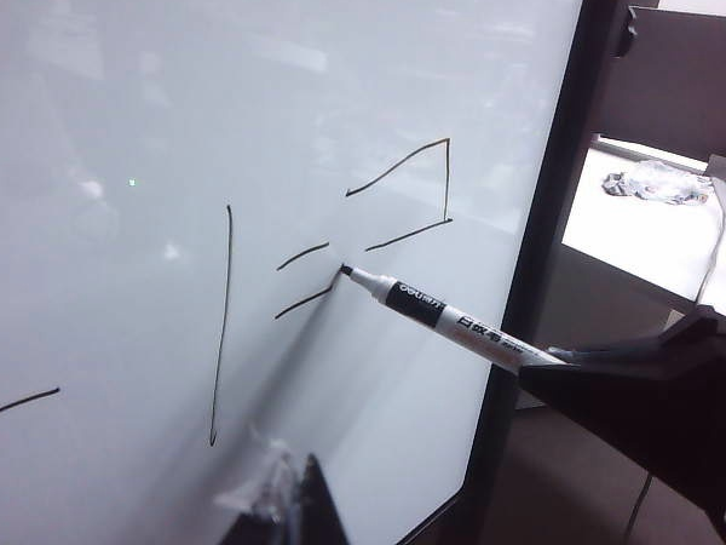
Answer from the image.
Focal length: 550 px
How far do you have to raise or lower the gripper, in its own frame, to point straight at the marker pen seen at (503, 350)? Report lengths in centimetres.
down 8 centimetres
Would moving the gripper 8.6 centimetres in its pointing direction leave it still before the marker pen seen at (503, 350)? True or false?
true
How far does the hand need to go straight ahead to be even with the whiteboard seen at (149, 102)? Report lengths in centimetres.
around 13 centimetres
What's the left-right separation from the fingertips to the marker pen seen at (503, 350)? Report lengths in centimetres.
right 8 centimetres
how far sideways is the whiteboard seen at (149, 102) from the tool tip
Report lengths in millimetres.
left 61 millimetres
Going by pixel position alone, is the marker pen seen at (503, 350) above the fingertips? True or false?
true
